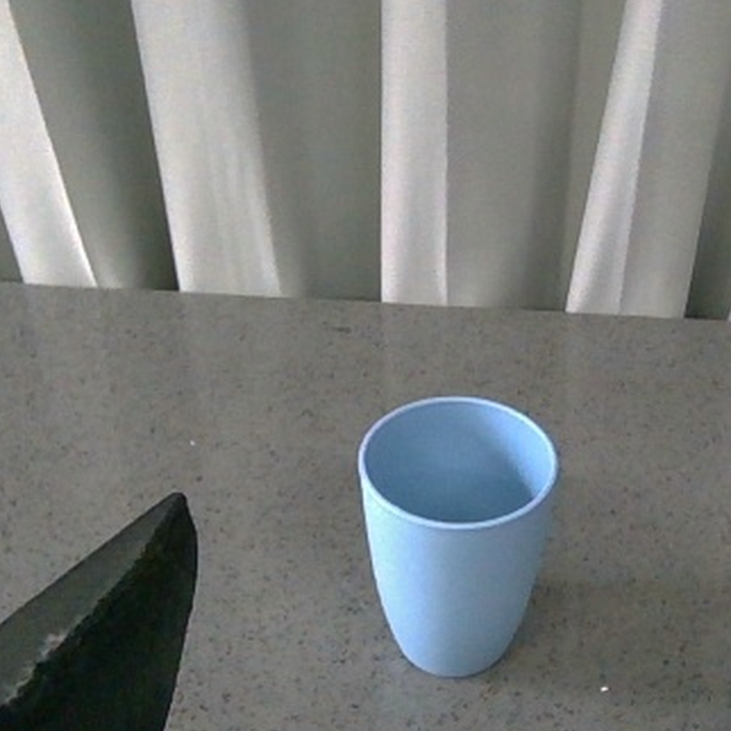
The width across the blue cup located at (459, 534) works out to 6.9cm.
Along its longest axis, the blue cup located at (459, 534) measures 12.0cm.
